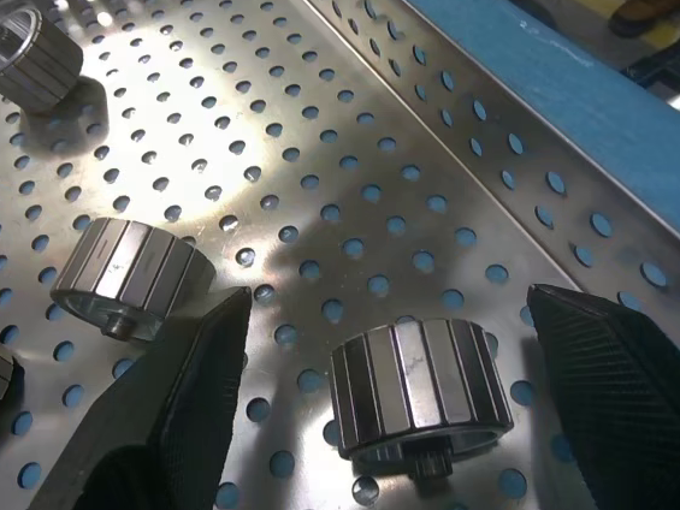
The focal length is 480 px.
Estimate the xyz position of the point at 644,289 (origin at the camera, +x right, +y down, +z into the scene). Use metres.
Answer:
(0.066, 0.007, 0.102)

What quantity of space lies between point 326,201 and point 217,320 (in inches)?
2.78

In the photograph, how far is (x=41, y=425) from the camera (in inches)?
4.80

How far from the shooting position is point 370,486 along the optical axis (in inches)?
4.12

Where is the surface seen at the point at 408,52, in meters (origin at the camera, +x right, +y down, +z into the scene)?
(0.021, -0.062, 0.146)

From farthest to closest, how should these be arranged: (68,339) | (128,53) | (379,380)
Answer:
(128,53), (68,339), (379,380)

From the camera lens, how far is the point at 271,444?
0.112 meters

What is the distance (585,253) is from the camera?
115 mm

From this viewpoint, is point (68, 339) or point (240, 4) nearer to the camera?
point (68, 339)

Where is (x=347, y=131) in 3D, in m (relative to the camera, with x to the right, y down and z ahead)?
(0.002, -0.042, 0.161)

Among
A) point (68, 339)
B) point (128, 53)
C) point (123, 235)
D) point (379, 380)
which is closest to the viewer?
point (379, 380)

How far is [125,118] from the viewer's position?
0.181 metres

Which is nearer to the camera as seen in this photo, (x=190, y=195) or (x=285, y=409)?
(x=285, y=409)

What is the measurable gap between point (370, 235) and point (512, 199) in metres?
0.041

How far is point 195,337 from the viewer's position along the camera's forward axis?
7.5 centimetres

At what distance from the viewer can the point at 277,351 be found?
0.406 feet

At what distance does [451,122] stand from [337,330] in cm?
7.1

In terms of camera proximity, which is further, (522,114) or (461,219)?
(461,219)

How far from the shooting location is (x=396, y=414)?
0.279 feet

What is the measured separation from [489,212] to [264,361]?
0.250 feet

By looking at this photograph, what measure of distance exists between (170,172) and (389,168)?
74 millimetres

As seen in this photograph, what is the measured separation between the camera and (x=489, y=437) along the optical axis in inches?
3.75

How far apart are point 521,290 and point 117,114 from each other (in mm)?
159
